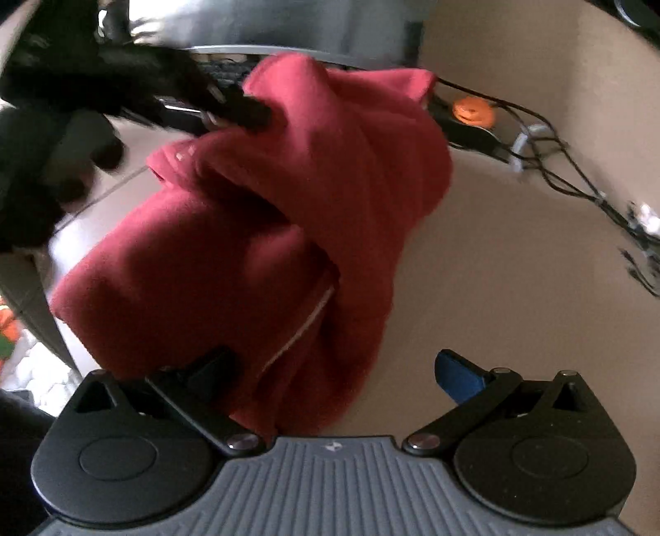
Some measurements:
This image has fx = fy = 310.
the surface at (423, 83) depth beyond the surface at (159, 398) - 6.9 inches
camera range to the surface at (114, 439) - 1.8 inches
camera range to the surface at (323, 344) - 5.7 inches
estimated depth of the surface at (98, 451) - 1.6 inches
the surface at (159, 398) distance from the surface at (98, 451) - 1.1 inches
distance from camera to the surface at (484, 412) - 2.5 inches
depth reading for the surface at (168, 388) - 2.8 inches
